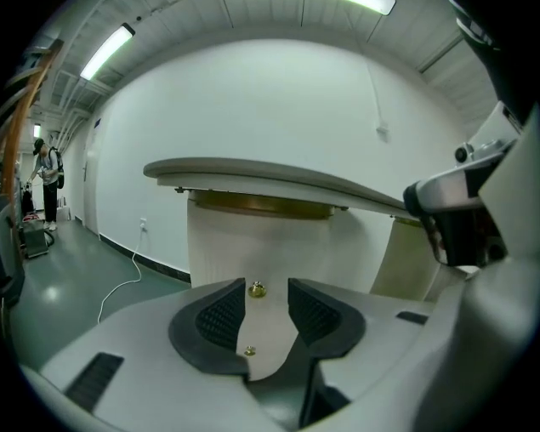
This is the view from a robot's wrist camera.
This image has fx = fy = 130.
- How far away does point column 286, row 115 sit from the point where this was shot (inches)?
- approximately 26.5 inches
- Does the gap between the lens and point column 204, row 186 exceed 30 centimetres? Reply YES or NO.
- NO
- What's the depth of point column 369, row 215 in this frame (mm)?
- approximately 688 millimetres
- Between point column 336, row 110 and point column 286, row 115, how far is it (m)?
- approximately 0.341 metres
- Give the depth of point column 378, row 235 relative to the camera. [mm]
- approximately 704 millimetres
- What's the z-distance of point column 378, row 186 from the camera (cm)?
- approximately 69.2 centimetres
